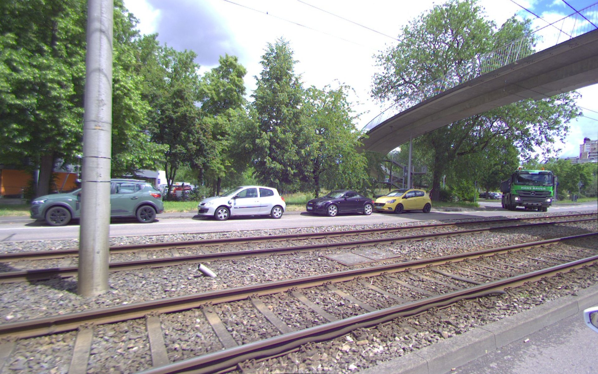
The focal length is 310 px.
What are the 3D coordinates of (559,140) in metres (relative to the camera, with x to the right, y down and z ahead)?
(20.26, -3.71, 24.07)

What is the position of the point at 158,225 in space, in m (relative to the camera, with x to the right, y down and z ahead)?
(-4.82, 1.18, 10.33)

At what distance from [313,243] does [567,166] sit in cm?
7141

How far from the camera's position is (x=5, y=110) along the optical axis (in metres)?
11.3

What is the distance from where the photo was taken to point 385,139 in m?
28.8

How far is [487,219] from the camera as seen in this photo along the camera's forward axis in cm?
1440

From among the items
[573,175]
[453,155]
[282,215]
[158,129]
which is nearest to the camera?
[282,215]

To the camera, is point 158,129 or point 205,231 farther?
point 158,129

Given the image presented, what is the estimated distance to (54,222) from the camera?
1002cm

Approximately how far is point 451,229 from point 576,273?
441cm

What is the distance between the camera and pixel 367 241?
27.4 ft

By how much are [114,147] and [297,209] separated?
9.31 m

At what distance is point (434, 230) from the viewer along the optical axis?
32.5ft

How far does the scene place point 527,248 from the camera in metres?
8.29

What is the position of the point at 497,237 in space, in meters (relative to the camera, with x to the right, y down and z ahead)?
(6.06, 1.43, 9.47)

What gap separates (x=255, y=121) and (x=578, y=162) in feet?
220

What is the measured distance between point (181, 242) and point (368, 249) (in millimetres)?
4457

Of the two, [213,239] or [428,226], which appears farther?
[428,226]

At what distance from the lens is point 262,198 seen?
13880 millimetres

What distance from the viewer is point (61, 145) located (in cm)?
1209

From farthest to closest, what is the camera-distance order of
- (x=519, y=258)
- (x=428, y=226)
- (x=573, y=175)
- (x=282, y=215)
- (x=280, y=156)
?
1. (x=573, y=175)
2. (x=280, y=156)
3. (x=282, y=215)
4. (x=428, y=226)
5. (x=519, y=258)

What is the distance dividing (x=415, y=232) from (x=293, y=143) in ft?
28.9

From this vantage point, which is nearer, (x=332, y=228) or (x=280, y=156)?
(x=332, y=228)
